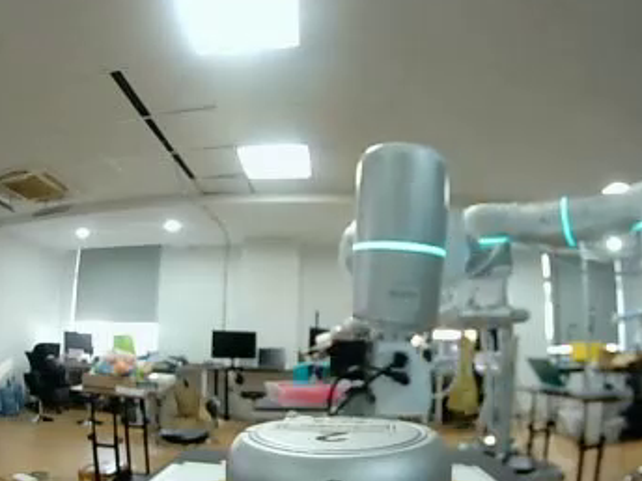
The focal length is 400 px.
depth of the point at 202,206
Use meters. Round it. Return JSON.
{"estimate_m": 4.3}
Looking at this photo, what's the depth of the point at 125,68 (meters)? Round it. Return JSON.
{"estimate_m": 2.1}
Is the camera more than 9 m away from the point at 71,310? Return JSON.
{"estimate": false}
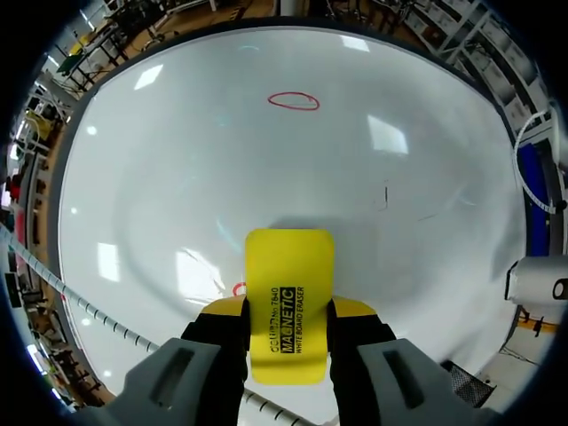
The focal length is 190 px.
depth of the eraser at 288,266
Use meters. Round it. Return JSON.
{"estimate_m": 0.1}
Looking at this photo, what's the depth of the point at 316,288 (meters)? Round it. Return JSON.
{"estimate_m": 0.1}
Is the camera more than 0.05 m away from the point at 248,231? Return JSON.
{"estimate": true}
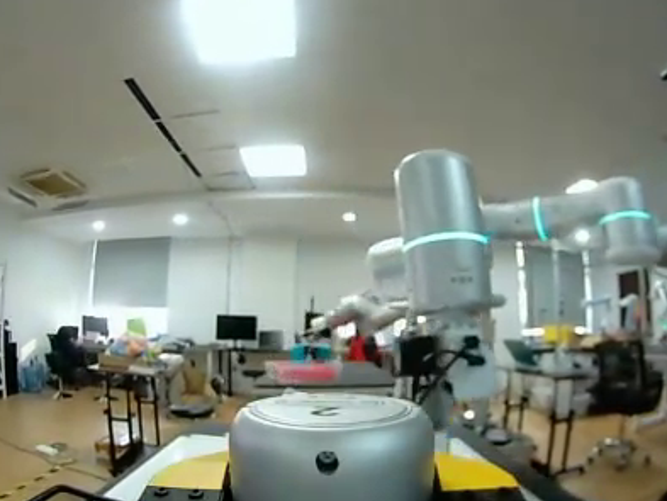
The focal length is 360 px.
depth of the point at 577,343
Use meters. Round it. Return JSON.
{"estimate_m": 3.7}
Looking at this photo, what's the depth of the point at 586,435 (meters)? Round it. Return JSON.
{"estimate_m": 2.3}
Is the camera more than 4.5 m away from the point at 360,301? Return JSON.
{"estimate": false}
